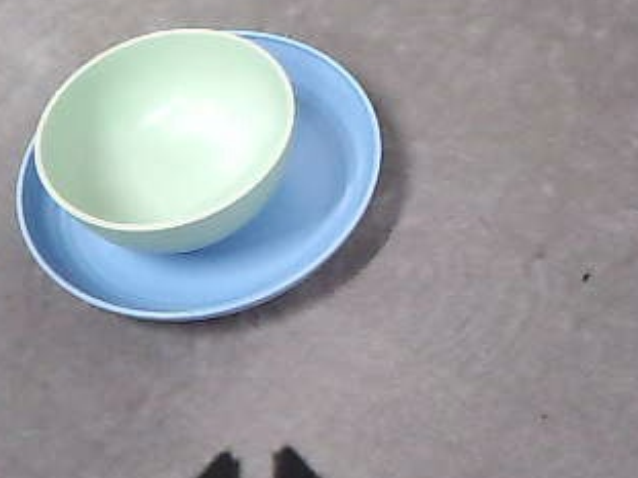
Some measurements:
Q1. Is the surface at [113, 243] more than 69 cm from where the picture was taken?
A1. no

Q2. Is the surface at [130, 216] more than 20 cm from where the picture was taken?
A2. yes

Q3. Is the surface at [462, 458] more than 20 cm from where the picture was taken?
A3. yes

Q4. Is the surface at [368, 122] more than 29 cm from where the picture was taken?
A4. yes

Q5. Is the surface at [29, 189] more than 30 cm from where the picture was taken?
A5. yes

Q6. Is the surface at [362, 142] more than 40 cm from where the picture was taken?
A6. yes

